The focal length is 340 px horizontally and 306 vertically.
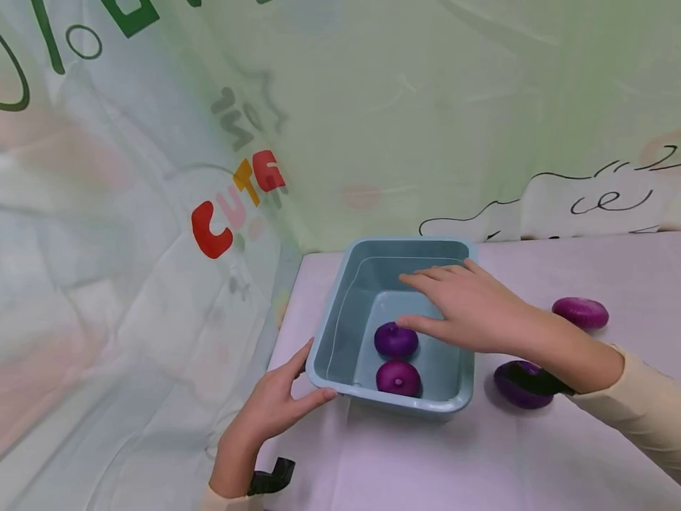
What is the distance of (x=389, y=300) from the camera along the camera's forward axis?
755 mm

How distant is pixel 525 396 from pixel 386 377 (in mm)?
207

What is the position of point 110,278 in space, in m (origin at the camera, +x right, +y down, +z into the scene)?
(-0.269, 0.030, 0.383)

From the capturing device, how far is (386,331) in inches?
25.09

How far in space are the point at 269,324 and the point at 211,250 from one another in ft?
0.839

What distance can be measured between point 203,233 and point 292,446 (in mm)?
438

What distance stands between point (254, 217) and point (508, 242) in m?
0.564

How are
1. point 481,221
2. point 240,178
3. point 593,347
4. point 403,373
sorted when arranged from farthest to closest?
point 481,221
point 240,178
point 403,373
point 593,347

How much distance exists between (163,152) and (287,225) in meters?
0.365

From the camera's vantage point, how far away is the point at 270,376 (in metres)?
0.482

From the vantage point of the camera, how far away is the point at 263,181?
72.1 centimetres

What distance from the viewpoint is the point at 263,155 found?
0.684 meters

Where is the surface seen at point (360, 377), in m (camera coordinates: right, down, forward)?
(0.037, 0.254, 0.640)

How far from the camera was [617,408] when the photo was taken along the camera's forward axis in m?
0.290

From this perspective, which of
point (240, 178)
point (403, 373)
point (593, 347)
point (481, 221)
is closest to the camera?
point (593, 347)

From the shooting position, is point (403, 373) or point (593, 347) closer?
point (593, 347)

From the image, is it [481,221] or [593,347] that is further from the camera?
[481,221]

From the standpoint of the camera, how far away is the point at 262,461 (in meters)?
0.571

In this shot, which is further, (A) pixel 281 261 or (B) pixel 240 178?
(A) pixel 281 261

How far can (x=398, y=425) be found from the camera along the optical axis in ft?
1.906

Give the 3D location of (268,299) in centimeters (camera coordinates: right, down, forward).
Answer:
(-15.5, 10.5, 72.6)

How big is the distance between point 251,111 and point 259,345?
50.7 centimetres

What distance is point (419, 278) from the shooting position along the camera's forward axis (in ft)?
1.371
